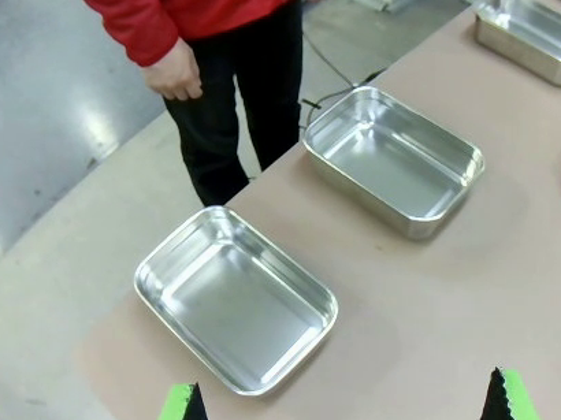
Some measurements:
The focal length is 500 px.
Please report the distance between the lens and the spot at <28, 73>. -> roughly 2.30 m
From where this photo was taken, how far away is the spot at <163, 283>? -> roughly 0.50 m
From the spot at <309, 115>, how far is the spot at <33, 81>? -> roughly 1.44 m
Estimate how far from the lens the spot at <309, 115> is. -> roughly 1.87 m
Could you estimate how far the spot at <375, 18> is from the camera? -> roughly 2.17 m
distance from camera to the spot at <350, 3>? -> roughly 2.25 m
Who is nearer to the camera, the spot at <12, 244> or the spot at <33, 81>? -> the spot at <12, 244>
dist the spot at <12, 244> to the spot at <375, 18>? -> roughly 1.82 m
